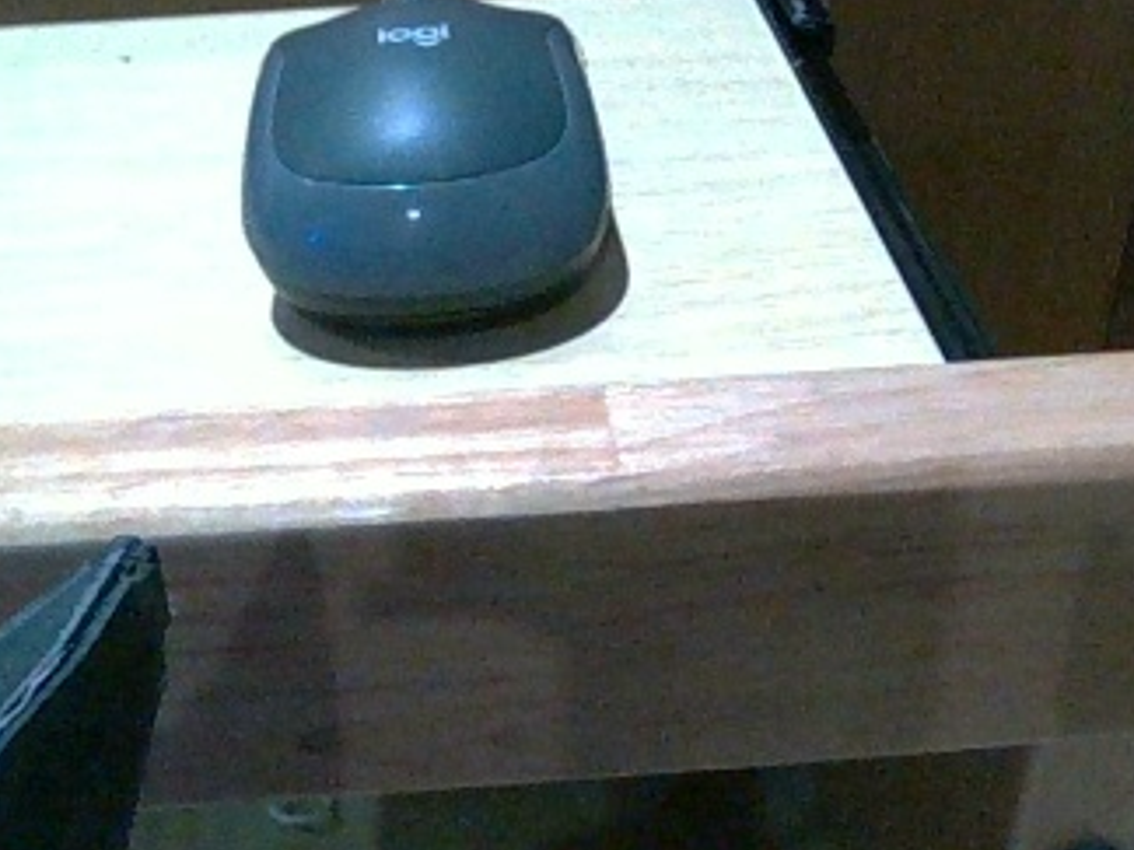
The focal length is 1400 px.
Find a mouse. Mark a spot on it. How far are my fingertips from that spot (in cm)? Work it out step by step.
Where the fingertips would meet: pixel (715, 595), depth ≈ 10.0 cm
Mouse: pixel (421, 180), depth ≈ 20.8 cm
Forward = object depth − fingertip depth = 20.8 − 10.0 = 10.8 cm
Right of the fingertips ≈ -3.5 cm
Down from the fingertips ≈ -3.8 cm
Straight-line distance = √(forward² + right² + down²) = √(10.8² + (-3.5)² + (-3.8)²) = 12.0 cm
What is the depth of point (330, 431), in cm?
16.8
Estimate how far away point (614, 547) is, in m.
0.163
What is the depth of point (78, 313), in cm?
22.7
